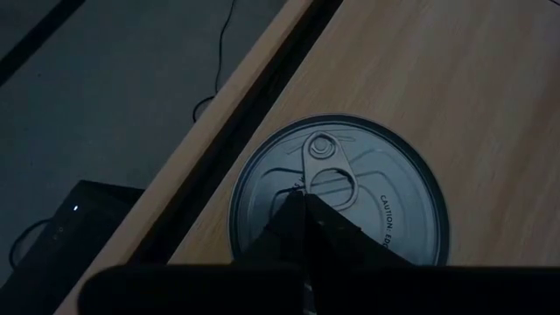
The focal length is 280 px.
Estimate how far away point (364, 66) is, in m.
0.151
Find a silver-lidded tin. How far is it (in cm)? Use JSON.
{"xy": [335, 156], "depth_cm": 12.8}
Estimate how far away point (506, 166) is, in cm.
14.3
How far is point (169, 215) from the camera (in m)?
0.135
